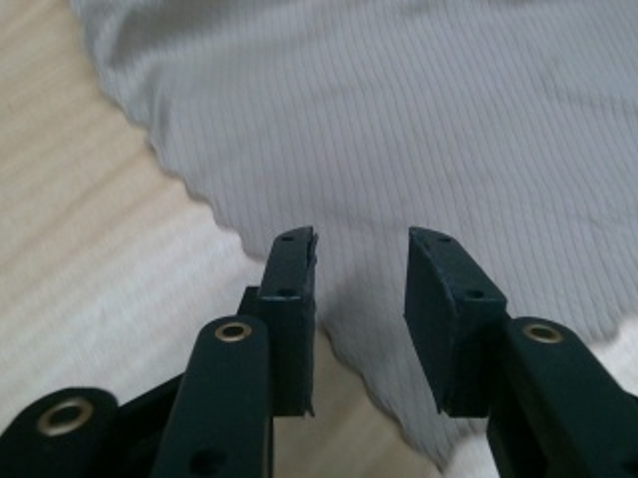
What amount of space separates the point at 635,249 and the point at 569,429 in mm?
101

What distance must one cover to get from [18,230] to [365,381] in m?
0.114

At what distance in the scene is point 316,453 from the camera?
4.25 inches

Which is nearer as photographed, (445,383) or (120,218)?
(445,383)

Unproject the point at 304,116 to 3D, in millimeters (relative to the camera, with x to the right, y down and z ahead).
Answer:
(-5, -41, 146)

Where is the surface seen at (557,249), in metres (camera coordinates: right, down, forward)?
(0.070, 0.003, 0.126)

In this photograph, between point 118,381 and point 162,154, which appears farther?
point 162,154

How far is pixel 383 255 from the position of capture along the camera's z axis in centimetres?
12.7

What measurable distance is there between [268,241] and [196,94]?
6.2 centimetres

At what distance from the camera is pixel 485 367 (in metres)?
0.074

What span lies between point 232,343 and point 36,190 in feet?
0.359

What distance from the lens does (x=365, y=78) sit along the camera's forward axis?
152mm

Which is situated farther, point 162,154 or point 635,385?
point 162,154

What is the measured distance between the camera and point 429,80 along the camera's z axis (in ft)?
0.490

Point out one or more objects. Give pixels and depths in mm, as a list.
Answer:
- cloth [455, 120]: 143 mm

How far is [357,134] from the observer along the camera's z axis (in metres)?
0.143

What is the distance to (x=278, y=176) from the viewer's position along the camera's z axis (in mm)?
138

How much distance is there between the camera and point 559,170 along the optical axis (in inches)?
5.34
